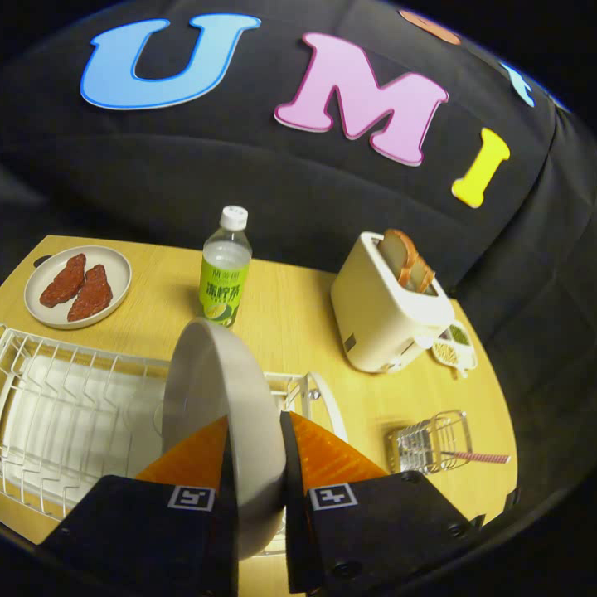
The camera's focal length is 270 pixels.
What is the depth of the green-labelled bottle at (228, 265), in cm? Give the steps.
True size ≈ 5.7 cm
Edge pixels: (202, 258), (247, 270)
Size in the image = √((247 - 202)² + (270 - 258)²) = 47 px
Depth = focal length · true size / size in the image = 270 · 5.7 / 47 = 32.7 cm
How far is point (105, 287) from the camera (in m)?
0.40
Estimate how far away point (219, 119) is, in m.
0.37
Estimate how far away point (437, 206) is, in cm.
55.8
